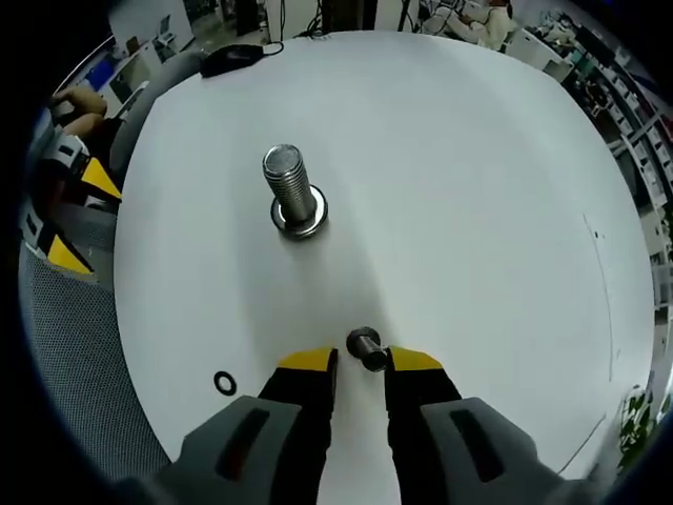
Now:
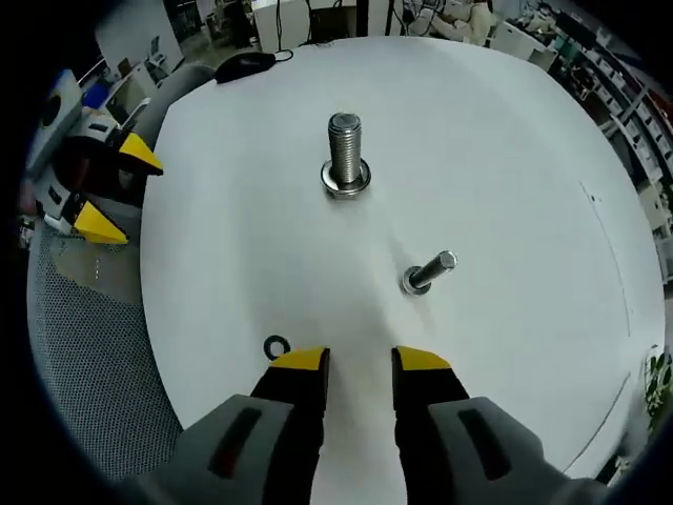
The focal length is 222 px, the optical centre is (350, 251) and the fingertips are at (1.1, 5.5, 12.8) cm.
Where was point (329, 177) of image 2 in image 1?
[281, 214]
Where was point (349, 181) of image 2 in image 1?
[302, 220]
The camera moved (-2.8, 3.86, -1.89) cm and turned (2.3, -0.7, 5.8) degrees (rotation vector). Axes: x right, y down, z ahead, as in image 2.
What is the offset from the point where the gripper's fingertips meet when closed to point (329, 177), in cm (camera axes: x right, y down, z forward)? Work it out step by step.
In image 1: (281, 214)
Lens distortion: small
Corrected for the turn = (281, 214) rotated by (-2.3, 0.7, -5.8) degrees = (281, 230)
Shift in y = 230 - 177 = 53 px
Pixels from centre = 230 - 251 = -21 px
Depth = (focal length × move down - pixels from centre × move ahead) / shift = (222 × 3.86 - (-21) × (-1.89)) / 53 = (856.92 - 39.69) / 53 = 817.23 / 53 = 15.4 cm
Right of the camera ≈ -1.5 cm
Down from the camera ≈ -5.3 cm
Offset = (right, down, depth) - fingertips = (-1.5, -5.3, 15.4) - (1.1, 5.5, 12.8) = (-2.6, -10.8, 2.6) cm
Between the fingers? no
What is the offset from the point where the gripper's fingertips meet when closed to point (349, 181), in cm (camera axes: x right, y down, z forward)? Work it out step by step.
In image 1: (302, 220)
Lens distortion: small
Corrected for the turn = (302, 220) rotated by (-2.3, 0.7, -5.8) degrees = (303, 234)
Shift in y = 234 - 181 = 53 px
Pixels from centre = 234 - 251 = -17 px
Depth = (focal length × move down - pixels from centre × move ahead) / shift = (222 × 3.86 - (-17) × (-1.89)) / 53 = (856.92 - 32.13) / 53 = 824.79 / 53 = 15.6 cm
Right of the camera ≈ 0.0 cm
Down from the camera ≈ -5.1 cm
Offset = (right, down, depth) - fingertips = (0.0, -5.1, 15.6) - (1.1, 5.5, 12.8) = (-1.1, -10.6, 2.8) cm
Between the fingers? no
